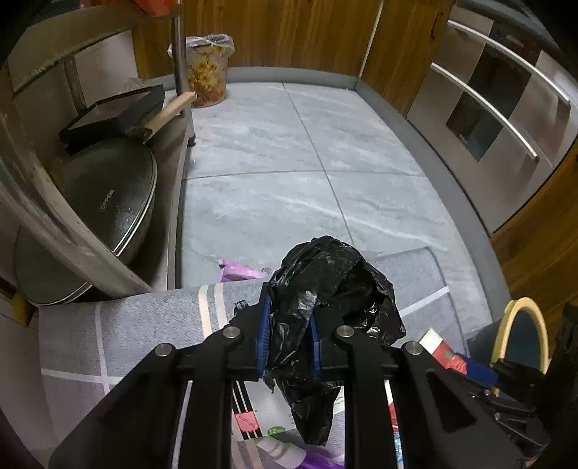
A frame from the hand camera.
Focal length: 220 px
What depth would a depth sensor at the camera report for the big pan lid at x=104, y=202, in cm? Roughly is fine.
22 cm
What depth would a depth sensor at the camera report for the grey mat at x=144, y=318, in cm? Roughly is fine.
16 cm
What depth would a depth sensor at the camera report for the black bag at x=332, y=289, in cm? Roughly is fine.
10 cm
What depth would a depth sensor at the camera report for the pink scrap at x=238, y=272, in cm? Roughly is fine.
41 cm
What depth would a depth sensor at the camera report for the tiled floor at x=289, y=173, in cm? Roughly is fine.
61 cm
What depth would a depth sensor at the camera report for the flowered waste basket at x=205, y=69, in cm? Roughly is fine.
63 cm
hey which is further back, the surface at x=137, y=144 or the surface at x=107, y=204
The surface at x=137, y=144
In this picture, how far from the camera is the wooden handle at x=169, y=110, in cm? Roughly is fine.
37 cm
